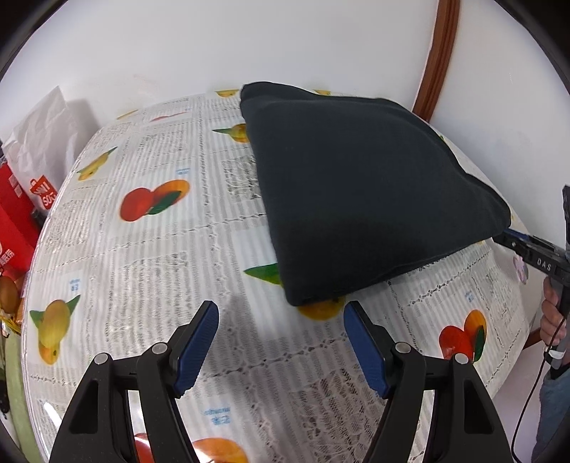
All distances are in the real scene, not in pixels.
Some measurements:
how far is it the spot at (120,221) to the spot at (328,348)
Roughly 8.6 inches

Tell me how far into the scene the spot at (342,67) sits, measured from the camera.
Roughly 16.1 inches

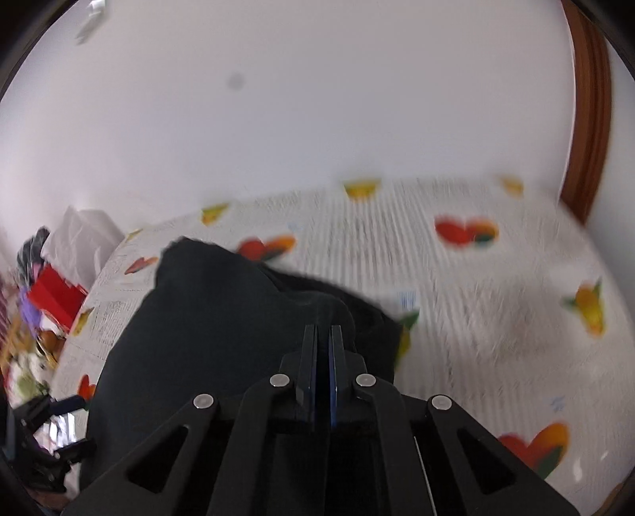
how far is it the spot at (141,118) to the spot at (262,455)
Roughly 19.1 inches

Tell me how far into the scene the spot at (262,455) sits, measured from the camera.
Roughly 1.9 inches

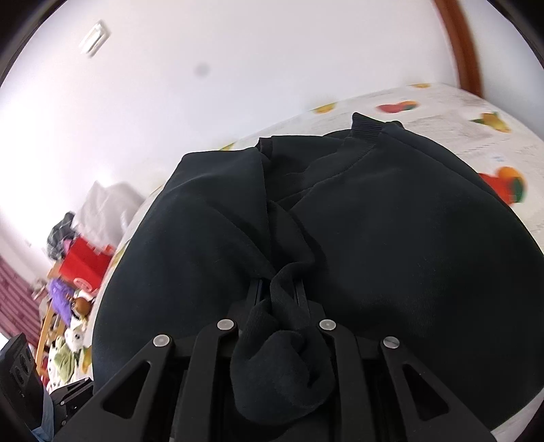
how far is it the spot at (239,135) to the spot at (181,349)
Roughly 19.4 inches

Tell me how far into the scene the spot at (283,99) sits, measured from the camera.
Roughly 15.9 inches

